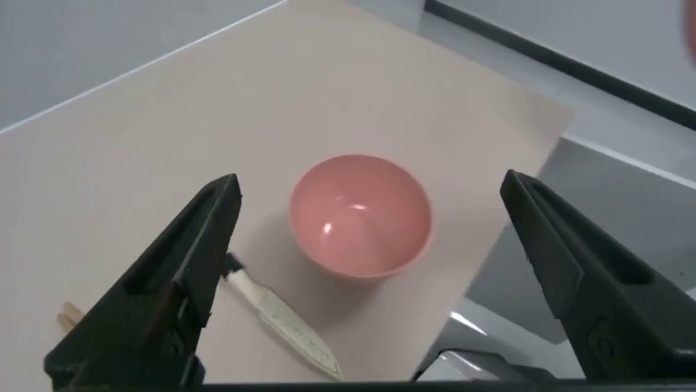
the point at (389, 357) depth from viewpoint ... 0.346 m
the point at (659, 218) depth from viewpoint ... 0.612 m
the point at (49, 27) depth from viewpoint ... 0.456 m
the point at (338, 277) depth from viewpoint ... 0.342 m
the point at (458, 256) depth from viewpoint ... 0.420 m
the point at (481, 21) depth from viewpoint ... 1.512 m
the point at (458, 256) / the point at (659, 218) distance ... 0.453 m
